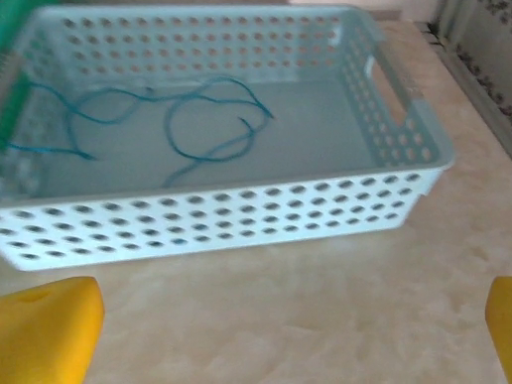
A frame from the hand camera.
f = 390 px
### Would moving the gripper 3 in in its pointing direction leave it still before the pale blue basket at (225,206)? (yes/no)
Yes.

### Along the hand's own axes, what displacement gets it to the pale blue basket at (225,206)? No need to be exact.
0.04 m to the left, 0.06 m down, 0.12 m forward.

